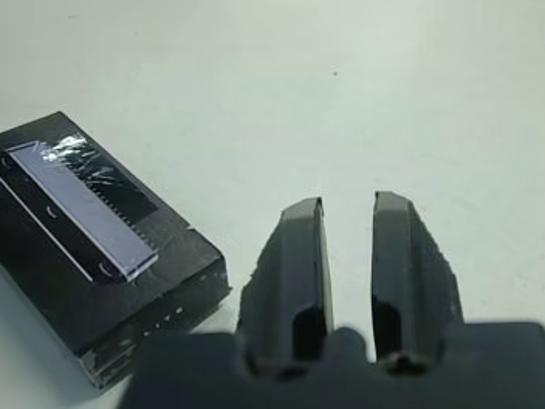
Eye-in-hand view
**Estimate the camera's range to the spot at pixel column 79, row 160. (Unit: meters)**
Somewhere near 0.208 m.

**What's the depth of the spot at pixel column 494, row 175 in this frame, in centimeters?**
That's 25.8 cm.

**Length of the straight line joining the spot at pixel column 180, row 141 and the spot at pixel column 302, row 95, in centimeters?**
My estimate is 9.1 cm.

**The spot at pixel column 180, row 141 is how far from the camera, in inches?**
Depth: 10.5 in.

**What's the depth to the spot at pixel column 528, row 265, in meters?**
Somewhere near 0.207 m.

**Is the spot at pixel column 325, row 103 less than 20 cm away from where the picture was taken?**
no

